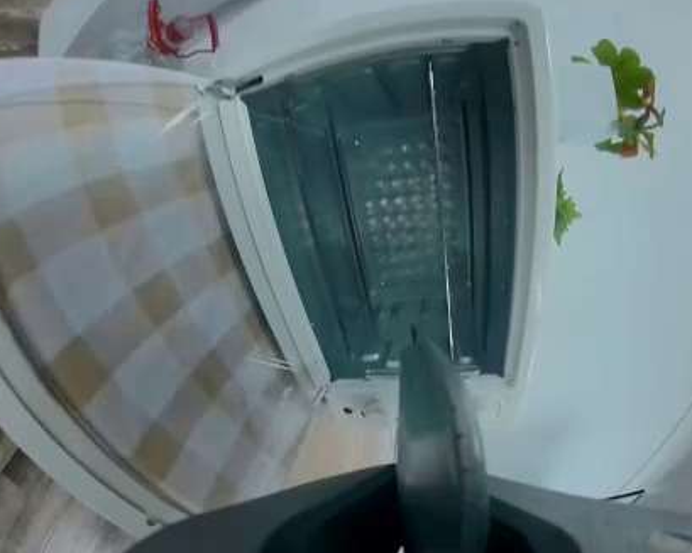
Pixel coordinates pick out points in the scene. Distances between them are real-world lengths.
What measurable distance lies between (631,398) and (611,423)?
0.158 meters

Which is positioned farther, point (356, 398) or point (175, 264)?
point (356, 398)

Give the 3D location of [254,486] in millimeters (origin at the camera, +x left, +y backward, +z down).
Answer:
(98, -190, 188)

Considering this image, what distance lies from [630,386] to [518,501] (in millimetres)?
1086

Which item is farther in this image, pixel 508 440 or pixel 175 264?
pixel 508 440

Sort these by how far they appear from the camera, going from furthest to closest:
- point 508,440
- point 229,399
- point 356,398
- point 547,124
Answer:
point 508,440 → point 356,398 → point 229,399 → point 547,124

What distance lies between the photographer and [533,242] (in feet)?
0.538

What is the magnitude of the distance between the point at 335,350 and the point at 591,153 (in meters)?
0.670

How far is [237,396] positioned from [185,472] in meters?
0.077

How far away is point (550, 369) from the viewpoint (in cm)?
59.1

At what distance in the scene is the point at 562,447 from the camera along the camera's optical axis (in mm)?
668

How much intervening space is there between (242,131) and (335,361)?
0.263m

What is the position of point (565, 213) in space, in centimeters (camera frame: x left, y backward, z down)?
(-27.9, -26.4, -10.0)

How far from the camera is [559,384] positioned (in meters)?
0.595

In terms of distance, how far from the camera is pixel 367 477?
74 millimetres

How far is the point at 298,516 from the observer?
0.052 m

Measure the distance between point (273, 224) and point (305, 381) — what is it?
0.167 metres

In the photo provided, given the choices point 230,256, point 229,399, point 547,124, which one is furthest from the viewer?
point 230,256

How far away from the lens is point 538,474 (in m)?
0.762

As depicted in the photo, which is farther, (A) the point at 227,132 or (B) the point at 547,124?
(A) the point at 227,132

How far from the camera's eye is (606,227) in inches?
16.89

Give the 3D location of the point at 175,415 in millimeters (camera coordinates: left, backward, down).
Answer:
(123, -150, 86)

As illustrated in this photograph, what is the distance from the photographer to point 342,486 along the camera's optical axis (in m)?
0.068
